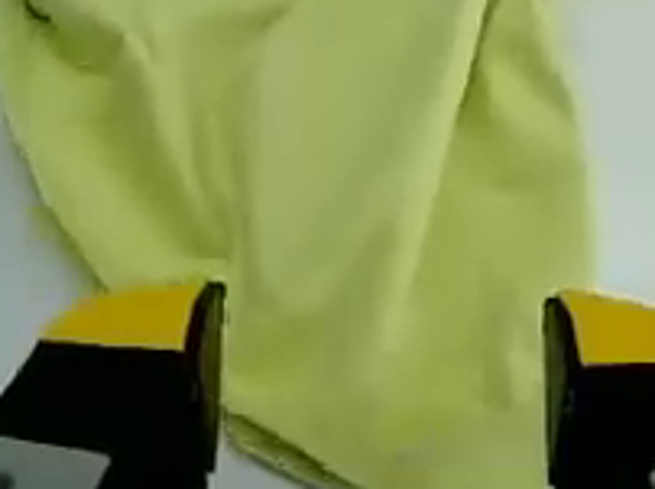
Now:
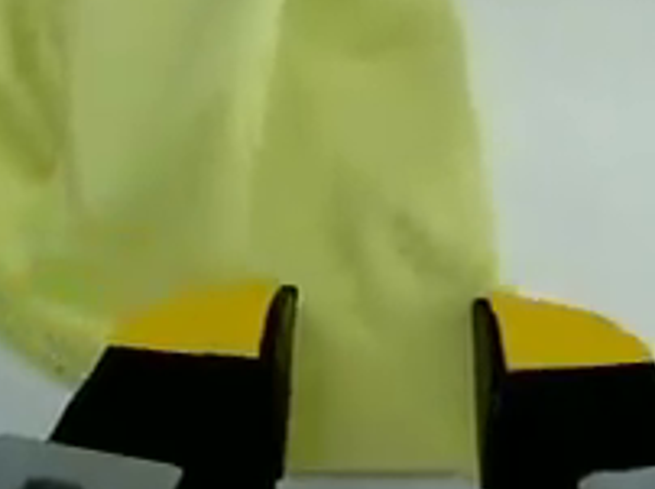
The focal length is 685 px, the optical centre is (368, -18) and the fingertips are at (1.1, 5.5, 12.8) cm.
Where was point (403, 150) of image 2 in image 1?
[537, 264]
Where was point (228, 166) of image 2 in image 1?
[389, 279]
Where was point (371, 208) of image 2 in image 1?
[507, 313]
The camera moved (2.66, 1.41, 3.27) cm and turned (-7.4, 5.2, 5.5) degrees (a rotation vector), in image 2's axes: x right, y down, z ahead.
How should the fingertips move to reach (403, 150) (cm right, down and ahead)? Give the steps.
Same point in image 1: (537, 264)
Lens distortion: too large to triangulate
Estimated depth ≈ 13.9 cm
Right of the camera = (x − centre x) × depth ÷ focal length = (403 − 368) × 13.9 ÷ 685 = 0.7 cm
Down from the camera = (y − centre y) × depth ÷ focal length = (150 − (-18)) × 13.9 ÷ 685 = 3.4 cm
Offset = (right, down, depth) − fingertips = (0.7, 3.4, 13.9) − (1.1, 5.5, 12.8) = (-0.4, -2.1, 1.1) cm
Between the fingers? no
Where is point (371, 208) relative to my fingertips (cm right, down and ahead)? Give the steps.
Same point in image 1: (507, 313)
Lens distortion: too large to triangulate
Estimated depth ≈ 13.3 cm
Right of the camera ≈ 0.0 cm
Down from the camera ≈ 4.6 cm
Offset = (right, down, depth) − fingertips = (0.0, 4.6, 13.3) − (1.1, 5.5, 12.8) = (-1.1, -0.9, 0.5) cm
Between the fingers? maybe
